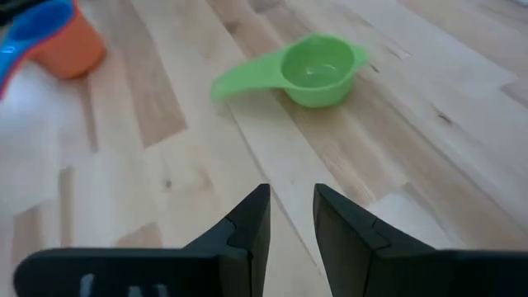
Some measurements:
Left or right: which way must the jaws travel to line up with the green cup located at (310, 68)?

right

What's the left-right separation from the fingertips to the orange cup located at (52, 37) in centimetres?

24.6 to the left

Robot self-check: advance 20 centimeters in gripper direction; still short of the green cup located at (310, 68)?

no

Depth estimate for the orange cup located at (52, 37), please. In centimetres, please. Leave out the unit.

28.8

